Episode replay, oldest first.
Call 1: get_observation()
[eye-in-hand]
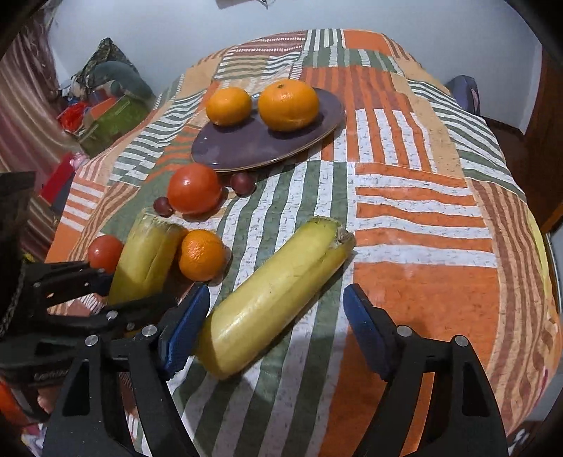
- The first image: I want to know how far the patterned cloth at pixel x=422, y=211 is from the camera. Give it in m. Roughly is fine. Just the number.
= 0.14
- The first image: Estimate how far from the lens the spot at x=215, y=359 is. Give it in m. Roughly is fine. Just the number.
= 0.09
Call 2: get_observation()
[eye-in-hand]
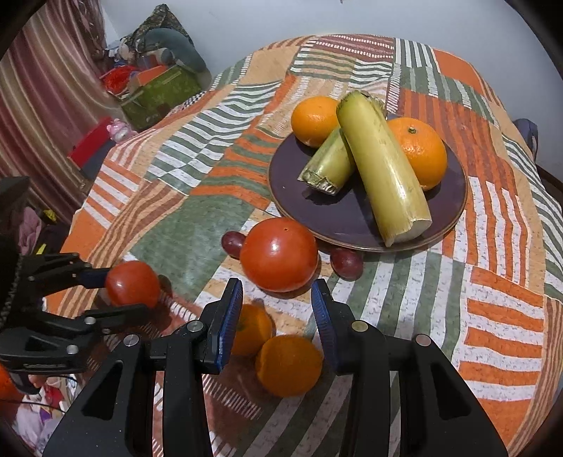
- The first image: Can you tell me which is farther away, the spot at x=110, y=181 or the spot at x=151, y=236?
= spot at x=110, y=181
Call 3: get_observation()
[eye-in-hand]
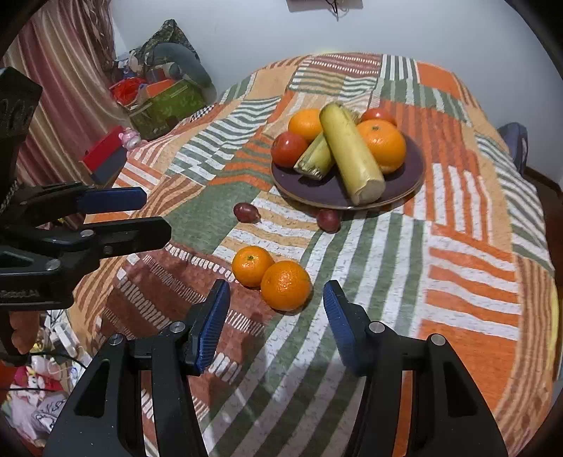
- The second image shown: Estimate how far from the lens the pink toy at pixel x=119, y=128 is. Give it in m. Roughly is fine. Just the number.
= 0.65
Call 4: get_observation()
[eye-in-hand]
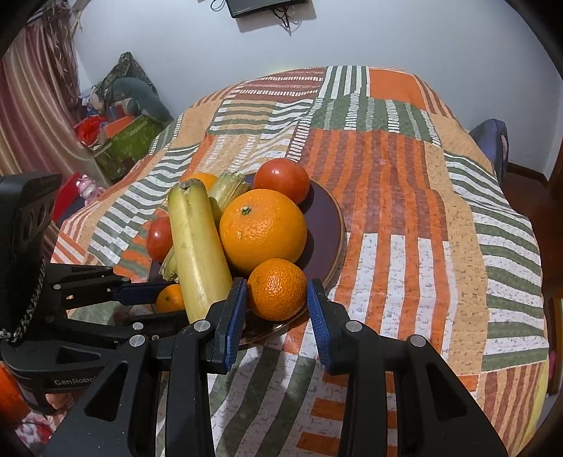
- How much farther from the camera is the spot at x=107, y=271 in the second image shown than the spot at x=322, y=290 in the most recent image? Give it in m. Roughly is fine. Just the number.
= 0.04
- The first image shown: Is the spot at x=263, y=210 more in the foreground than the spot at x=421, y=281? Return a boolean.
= False
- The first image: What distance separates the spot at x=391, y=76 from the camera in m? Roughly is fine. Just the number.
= 0.27
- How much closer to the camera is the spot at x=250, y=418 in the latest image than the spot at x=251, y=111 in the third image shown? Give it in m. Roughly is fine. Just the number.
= 0.33
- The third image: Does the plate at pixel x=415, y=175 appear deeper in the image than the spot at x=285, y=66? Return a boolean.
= False
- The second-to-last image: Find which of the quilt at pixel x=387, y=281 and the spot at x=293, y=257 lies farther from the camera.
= spot at x=293, y=257
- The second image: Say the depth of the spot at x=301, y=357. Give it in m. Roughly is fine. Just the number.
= 0.10
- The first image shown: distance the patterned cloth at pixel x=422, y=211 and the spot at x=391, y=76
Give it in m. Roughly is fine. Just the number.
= 0.32
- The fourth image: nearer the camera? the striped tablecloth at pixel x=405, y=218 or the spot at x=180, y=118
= striped tablecloth at pixel x=405, y=218
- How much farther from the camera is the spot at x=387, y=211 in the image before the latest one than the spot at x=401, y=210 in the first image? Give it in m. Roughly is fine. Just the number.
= 0.05
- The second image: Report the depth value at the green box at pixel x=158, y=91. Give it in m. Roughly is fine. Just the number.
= 1.00
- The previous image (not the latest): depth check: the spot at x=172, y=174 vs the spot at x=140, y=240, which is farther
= spot at x=172, y=174
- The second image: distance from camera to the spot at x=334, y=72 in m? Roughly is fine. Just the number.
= 0.31
